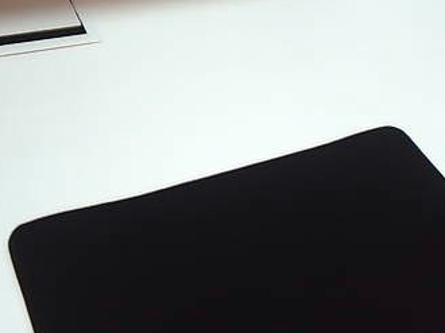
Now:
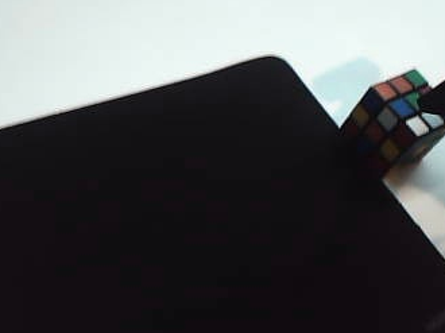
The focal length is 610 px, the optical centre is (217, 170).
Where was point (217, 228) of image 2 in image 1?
[339, 291]
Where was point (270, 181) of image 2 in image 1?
[391, 247]
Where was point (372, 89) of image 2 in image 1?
out of view
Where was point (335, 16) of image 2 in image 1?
out of view
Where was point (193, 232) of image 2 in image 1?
[316, 294]
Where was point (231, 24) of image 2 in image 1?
[349, 99]
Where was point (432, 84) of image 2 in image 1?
out of view
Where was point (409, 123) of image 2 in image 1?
out of view
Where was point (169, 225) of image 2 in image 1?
[292, 287]
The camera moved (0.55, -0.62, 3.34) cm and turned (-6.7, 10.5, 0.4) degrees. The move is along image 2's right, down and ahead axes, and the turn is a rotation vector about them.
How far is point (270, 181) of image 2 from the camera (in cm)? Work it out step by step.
In image 1: (391, 247)
Lens distortion: small
With the camera's turn undone = (391, 247) rotated by (6.7, -10.5, -0.4) degrees = (274, 173)
Parallax in y = 173 - 181 = -8 px, too small to triangulate
Depth: about 47.1 cm
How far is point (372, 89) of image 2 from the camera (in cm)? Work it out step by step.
In image 1: out of view, so can't triangulate
Depth: about 48.3 cm
